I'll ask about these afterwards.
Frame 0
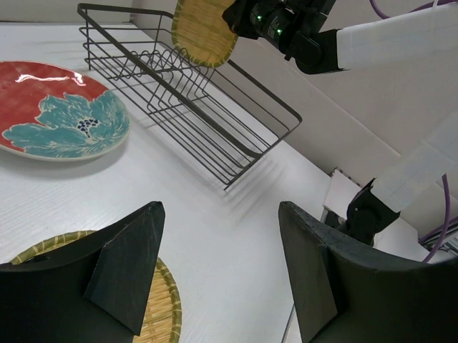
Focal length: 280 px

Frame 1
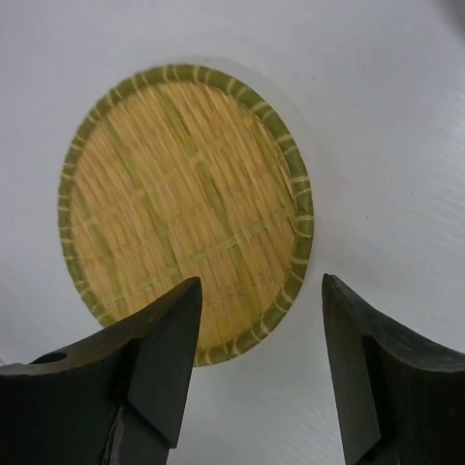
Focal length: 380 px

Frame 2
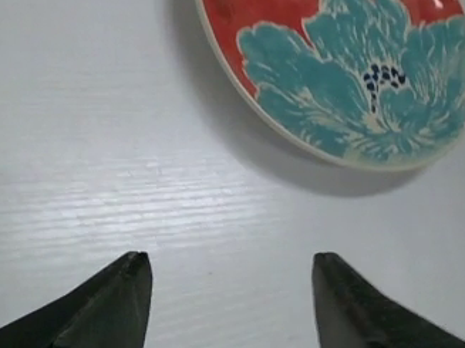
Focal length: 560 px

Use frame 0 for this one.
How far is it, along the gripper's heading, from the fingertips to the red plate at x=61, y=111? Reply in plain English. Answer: 26.3 cm forward.
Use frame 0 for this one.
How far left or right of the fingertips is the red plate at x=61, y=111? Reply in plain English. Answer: 25.2 cm left or so.
